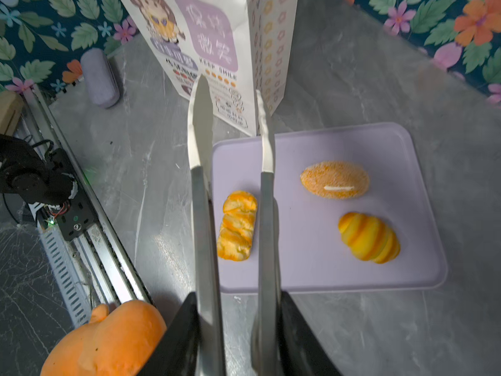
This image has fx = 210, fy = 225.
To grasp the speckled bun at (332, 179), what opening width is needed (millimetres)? 58 millimetres.
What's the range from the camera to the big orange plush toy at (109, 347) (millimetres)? 277 millimetres.
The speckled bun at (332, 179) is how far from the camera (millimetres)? 344 millimetres.
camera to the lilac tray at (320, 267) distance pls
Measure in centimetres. 35.6 centimetres.
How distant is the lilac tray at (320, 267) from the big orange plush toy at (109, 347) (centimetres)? 32.6 centimetres.
